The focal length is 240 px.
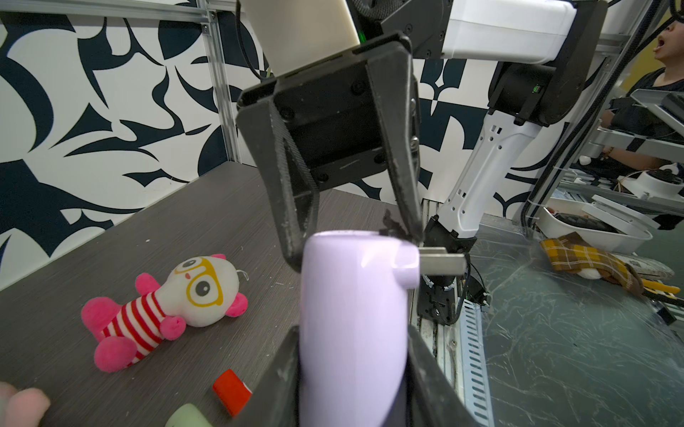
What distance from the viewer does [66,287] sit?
43.9 centimetres

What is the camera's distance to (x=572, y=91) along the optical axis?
30.7 centimetres

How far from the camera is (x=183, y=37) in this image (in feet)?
2.19

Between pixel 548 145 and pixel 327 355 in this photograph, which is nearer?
pixel 327 355

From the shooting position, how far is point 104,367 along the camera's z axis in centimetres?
30.1

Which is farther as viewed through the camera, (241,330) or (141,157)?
(141,157)

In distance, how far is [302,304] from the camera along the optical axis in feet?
0.25

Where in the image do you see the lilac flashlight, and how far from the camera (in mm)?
[352,295], 70 mm

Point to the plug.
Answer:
(442,262)

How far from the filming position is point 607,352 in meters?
0.43

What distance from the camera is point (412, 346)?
0.08 m

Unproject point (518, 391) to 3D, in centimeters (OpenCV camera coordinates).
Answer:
(26.6, 27.5, 37.4)

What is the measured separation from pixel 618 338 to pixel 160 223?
101.5cm

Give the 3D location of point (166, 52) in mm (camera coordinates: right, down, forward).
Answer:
(-485, -380, 635)

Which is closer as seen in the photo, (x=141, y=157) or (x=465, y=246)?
(x=465, y=246)

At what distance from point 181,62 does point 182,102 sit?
9.9cm

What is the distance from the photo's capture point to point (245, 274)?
0.50m

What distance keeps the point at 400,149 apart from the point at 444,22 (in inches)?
7.41

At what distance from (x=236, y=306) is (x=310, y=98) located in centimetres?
38.7
